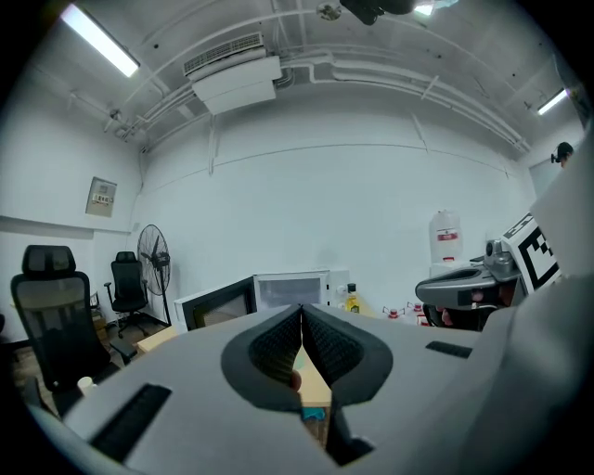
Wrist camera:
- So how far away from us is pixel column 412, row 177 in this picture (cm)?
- 117.8 centimeters.
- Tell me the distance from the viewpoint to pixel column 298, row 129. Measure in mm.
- 1345 millimeters.
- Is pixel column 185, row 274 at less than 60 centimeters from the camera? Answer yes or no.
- No.
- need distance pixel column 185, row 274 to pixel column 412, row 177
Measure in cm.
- 277.8 centimeters.
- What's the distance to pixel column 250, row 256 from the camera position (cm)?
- 129.6 centimeters.
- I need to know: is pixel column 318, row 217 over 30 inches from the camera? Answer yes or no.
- Yes.
